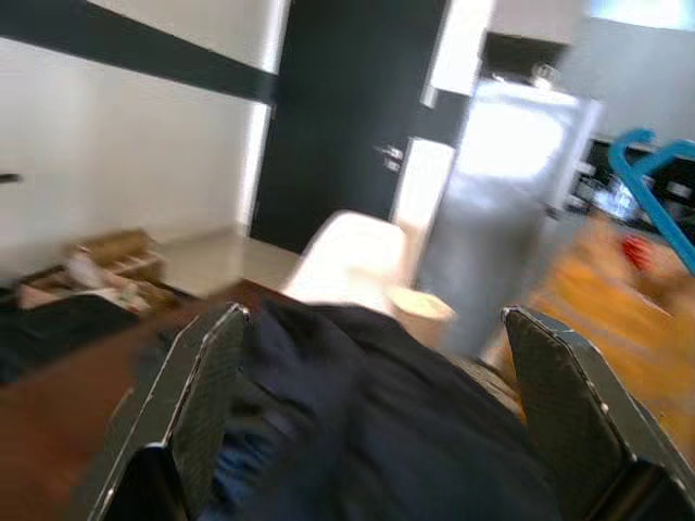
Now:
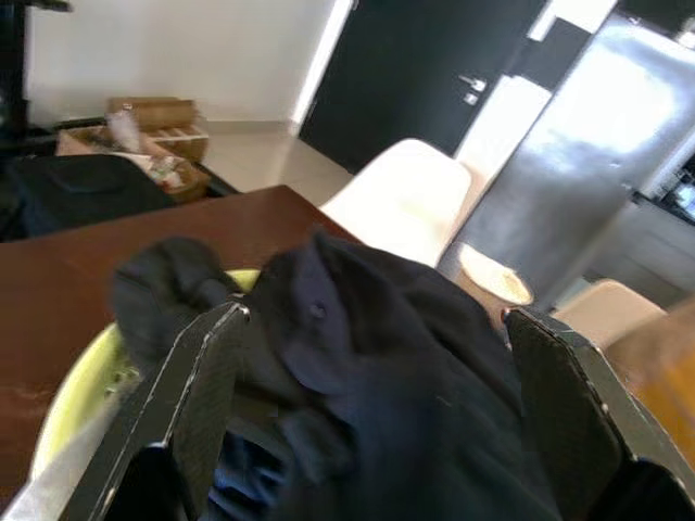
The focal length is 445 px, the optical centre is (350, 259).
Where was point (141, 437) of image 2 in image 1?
on the gripper
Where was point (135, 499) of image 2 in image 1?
on the gripper
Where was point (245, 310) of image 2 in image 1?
on the gripper
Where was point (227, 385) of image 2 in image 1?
on the gripper
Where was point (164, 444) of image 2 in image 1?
on the gripper
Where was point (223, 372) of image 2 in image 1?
on the gripper
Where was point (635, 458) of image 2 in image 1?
on the gripper
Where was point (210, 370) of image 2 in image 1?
on the gripper
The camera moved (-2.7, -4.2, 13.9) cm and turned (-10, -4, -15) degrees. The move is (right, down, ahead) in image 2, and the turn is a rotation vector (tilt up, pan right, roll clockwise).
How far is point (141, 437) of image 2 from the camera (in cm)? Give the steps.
In image 1: it moves with the camera, so can't triangulate
Estimated depth ≈ 6.6 cm
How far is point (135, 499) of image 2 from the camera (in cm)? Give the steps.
In image 1: it moves with the camera, so can't triangulate
Estimated depth ≈ 6.4 cm
